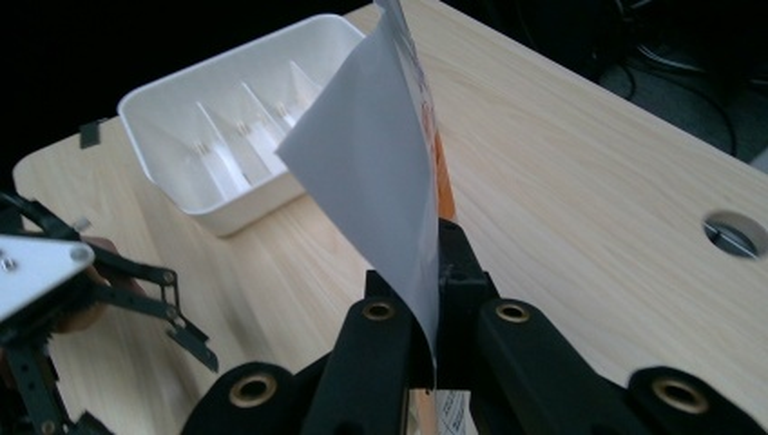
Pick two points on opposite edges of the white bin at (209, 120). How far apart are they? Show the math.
Actual span ≈ 16.4 cm
Edge pixels: (231, 51), (292, 199)
Span in pixels = sqrt((292 - 231)^2 + (199 - 51)^2) = 160 px
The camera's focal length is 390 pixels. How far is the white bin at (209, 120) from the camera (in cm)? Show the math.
Distance from the camera = focal length * actual span / span in pixels = 390 * 16.4 / 160 = 40.0 cm
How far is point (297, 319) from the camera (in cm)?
32.1
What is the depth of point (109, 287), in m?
0.23
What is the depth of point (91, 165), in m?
0.45
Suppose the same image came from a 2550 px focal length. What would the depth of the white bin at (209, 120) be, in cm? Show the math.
Distance from the camera = focal length * actual span / span in pixels = 2550 * 16.4 / 160 = 261.4 cm
